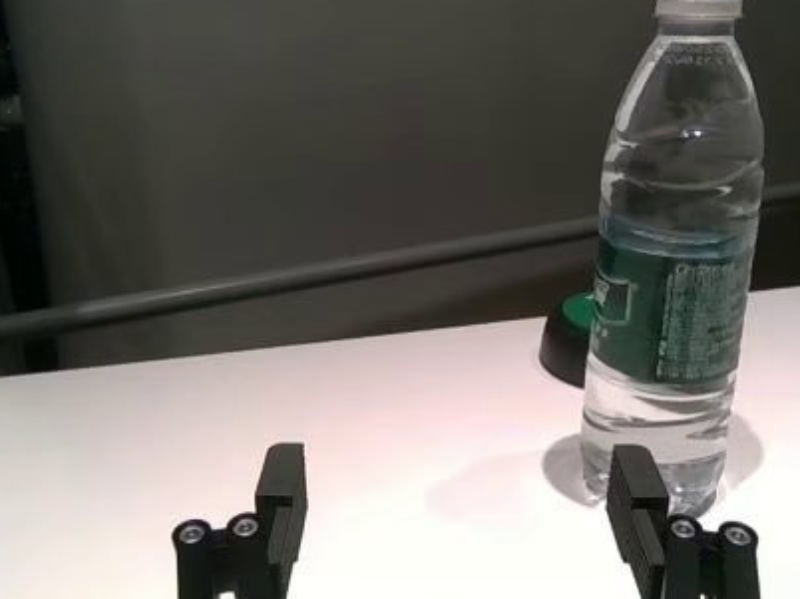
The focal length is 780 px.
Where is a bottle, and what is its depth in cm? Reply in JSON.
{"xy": [683, 178], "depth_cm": 27.7}
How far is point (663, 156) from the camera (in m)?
0.28
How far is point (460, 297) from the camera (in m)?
1.05
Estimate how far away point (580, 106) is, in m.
1.03
